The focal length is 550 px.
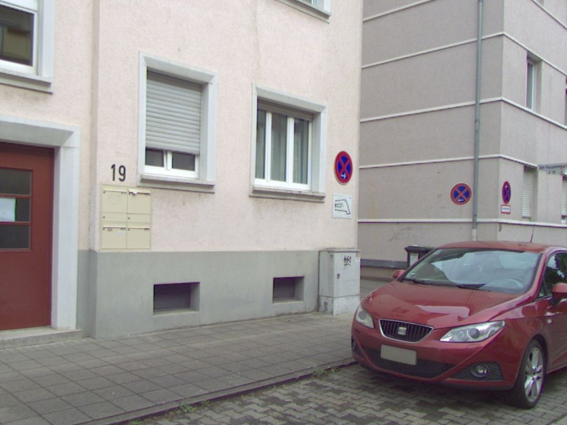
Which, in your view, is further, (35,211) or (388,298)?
(35,211)

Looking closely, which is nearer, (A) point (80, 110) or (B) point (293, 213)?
(A) point (80, 110)

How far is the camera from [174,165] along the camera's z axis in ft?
26.6

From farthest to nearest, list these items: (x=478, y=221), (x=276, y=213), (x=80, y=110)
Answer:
(x=478, y=221) → (x=276, y=213) → (x=80, y=110)

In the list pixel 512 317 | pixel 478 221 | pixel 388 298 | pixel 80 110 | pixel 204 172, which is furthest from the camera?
pixel 478 221

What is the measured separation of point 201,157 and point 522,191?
11.1 m

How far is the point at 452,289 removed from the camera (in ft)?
18.1

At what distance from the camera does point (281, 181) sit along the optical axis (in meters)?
9.40

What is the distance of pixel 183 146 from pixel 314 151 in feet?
9.75

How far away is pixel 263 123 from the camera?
9371mm

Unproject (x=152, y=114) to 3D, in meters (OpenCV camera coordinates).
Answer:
(-1.79, -1.29, 7.34)

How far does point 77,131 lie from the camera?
21.0 feet

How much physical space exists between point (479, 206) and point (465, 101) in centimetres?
273

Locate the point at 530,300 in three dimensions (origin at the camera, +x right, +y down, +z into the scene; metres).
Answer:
(2.20, 0.78, 5.36)

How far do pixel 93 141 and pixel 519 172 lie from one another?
12.7m

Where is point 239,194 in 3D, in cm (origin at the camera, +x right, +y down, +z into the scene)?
(-69, -26, 833)

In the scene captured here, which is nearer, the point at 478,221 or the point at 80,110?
the point at 80,110

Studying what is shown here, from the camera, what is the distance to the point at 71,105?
638cm

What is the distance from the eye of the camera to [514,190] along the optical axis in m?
15.5

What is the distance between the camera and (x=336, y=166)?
33.4 feet

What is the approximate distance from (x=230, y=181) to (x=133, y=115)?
1893 millimetres

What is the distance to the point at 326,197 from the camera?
32.9 feet

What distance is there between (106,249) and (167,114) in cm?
210
